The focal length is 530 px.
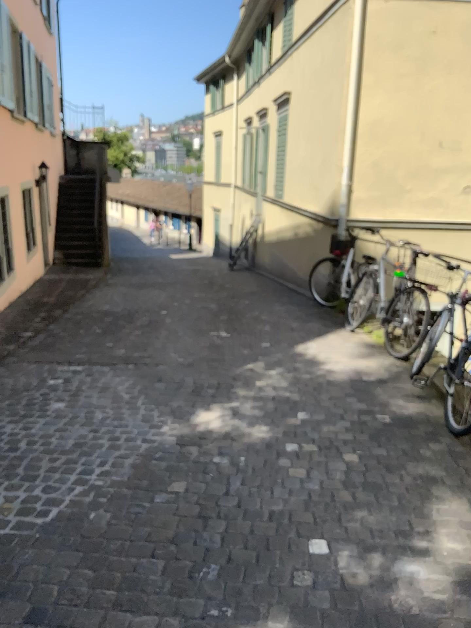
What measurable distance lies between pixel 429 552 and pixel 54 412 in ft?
8.27

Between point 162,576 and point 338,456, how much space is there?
1318mm

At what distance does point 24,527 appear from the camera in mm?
2326

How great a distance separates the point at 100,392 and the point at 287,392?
1419mm

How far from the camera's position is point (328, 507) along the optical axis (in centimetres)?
248

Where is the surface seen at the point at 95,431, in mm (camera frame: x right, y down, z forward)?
(-881, 748, 3316)

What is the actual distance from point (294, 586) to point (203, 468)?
0.99m

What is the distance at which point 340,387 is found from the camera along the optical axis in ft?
13.6

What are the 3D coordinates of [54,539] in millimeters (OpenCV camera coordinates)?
(-772, 962, 2242)

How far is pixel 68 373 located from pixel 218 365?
1.28 m

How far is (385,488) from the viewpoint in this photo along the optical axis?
265cm

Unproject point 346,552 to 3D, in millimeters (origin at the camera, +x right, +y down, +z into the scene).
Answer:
(446, 978, 2162)

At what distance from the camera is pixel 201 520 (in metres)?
2.38

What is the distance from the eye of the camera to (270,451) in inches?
121

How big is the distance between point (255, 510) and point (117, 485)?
2.37ft

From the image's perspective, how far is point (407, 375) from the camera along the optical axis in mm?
4398

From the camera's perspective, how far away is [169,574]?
2.03 meters

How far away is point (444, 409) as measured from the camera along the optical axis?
366 centimetres
